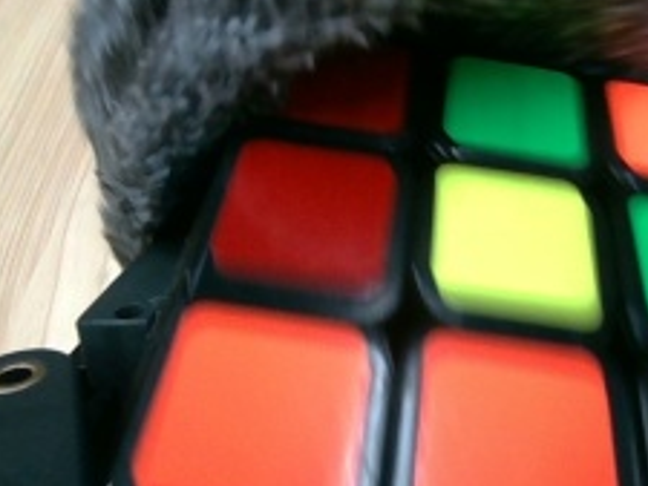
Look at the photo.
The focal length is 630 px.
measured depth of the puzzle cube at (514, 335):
6.4 centimeters
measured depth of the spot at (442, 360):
6.3 centimeters
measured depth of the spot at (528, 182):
7.6 centimeters
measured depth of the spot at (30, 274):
21.9 centimeters
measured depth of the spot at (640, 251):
7.0 centimeters
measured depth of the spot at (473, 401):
6.0 centimeters
